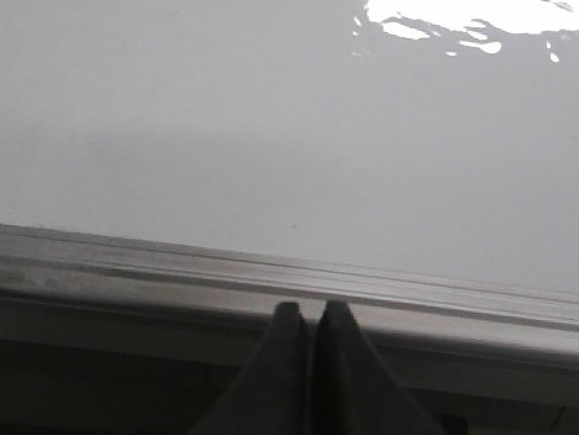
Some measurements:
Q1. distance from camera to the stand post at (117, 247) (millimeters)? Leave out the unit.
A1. not in frame

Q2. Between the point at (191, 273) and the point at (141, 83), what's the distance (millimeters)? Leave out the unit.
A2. 65

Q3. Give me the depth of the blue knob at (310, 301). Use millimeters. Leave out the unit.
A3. blue knob not visible

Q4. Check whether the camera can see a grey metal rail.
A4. yes

